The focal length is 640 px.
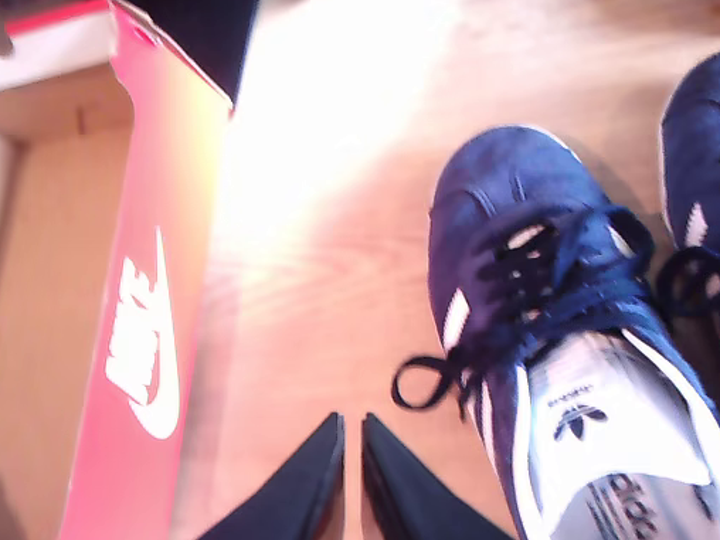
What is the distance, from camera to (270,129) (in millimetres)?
444

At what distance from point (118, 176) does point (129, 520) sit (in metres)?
0.256

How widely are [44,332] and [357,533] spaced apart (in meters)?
0.271

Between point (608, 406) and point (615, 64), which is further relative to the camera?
point (615, 64)

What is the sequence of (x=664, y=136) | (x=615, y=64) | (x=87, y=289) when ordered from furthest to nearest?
(x=87, y=289), (x=615, y=64), (x=664, y=136)

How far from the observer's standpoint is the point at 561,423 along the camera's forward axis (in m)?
0.237

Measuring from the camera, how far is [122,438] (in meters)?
0.319

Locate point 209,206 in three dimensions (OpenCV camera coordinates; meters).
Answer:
(-0.097, -0.041, 0.413)

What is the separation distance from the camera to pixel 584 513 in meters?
0.233

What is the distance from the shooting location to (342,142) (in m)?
0.417

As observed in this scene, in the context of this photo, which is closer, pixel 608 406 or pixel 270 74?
pixel 608 406

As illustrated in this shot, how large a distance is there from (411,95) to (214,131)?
5.05 inches

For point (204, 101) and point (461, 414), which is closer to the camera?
point (461, 414)

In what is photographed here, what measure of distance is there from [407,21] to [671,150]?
20.5 cm

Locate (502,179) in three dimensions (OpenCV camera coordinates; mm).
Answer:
(68, -43, 311)

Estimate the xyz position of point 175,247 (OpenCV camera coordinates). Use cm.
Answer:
(-10.7, -1.3, 37.2)

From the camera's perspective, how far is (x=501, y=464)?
9.77 inches

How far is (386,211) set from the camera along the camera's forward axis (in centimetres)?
38.7

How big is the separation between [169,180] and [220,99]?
85 mm

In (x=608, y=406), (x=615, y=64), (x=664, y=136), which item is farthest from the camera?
(x=615, y=64)

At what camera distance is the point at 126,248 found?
0.331 metres

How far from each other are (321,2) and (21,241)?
0.287m

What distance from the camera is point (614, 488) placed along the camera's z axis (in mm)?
226
